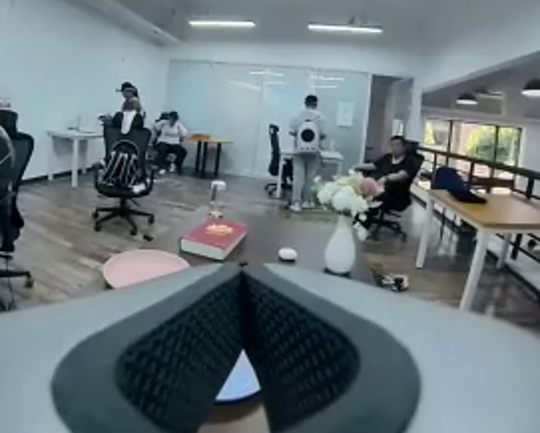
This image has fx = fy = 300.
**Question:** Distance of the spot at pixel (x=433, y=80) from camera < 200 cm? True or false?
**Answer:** False.

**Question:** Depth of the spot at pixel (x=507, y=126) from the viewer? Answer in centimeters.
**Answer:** About 439.9 cm.

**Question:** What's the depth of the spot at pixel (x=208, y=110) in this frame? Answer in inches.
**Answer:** About 220.3 in.

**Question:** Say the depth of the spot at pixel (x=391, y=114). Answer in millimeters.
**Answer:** About 5379 mm.

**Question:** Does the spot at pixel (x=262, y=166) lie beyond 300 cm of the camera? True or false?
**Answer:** True.

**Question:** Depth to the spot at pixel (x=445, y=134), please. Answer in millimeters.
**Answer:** About 5067 mm.

